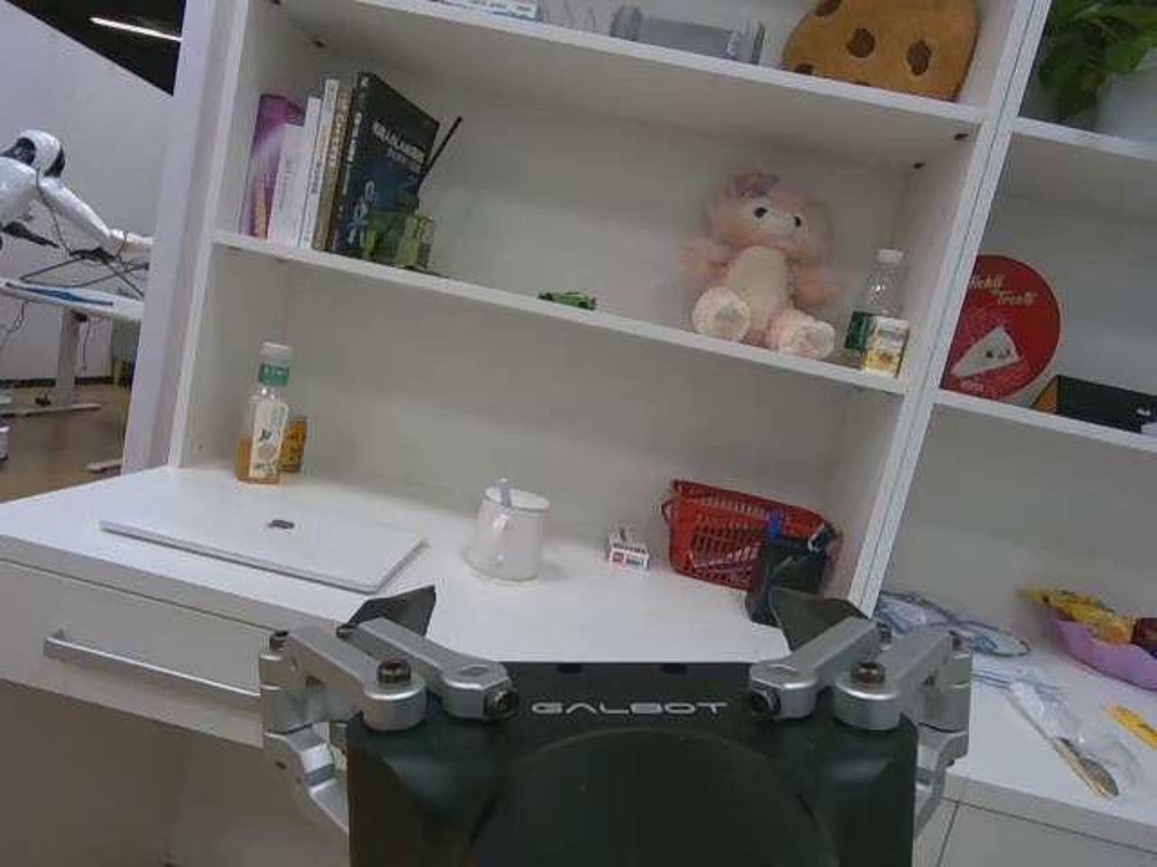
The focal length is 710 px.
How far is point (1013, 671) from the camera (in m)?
0.90
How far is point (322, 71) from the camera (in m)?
1.15
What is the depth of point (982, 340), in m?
1.05
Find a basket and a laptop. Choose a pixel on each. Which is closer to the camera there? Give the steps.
Basket: at (727, 531), depth ≈ 101.3 cm
Laptop: at (264, 531), depth ≈ 80.4 cm
Compare the depths: 80.4 < 101.3
Closer to the camera: laptop
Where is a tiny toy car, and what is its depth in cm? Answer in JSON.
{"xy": [568, 298], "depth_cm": 99.2}
